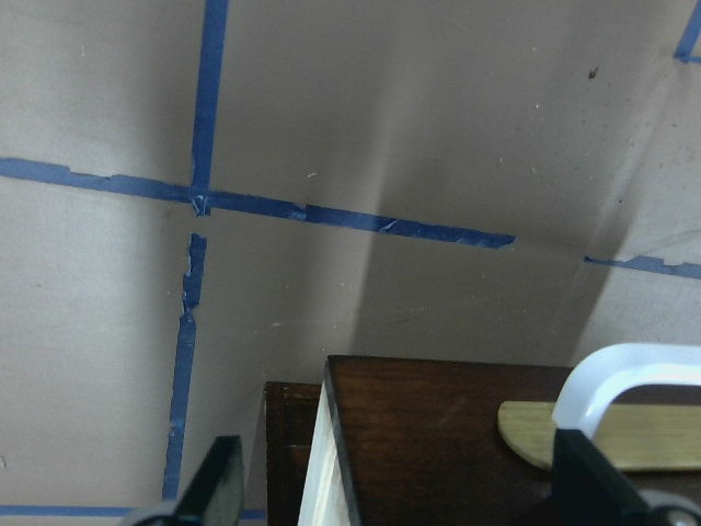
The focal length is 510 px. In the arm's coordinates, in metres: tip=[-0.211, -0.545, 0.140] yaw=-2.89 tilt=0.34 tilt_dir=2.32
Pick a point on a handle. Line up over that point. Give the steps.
Handle: at (619, 367)
Spot straight below the gripper: (332, 263)
Offset right in the image ≈ 0.085 m
Offset up in the image ≈ 0.010 m, after correcting for the viewing angle (in raw pixels, the point is below the landing spot)
Image right, in the arm's axes = (cos(yaw), sin(yaw)) = (cos(-2.89), sin(-2.89)) = (-0.969, -0.249)
Image up, in the arm's axes = (-sin(yaw), cos(yaw)) = (0.249, -0.969)
Move = offset right · image right + offset up · image up = 0.085 · (-0.969, -0.249) + 0.010 · (0.249, -0.969) = (-0.080, -0.031) m
Target = tip + move = (-0.211, -0.545) + (-0.080, -0.031) = (-0.291, -0.576) m
Length of the move = √((-0.080)² + (-0.031)²) = 0.086 m
Lined up before moving (within 0.02 m)? 0.086 ≥ 0.02, so no
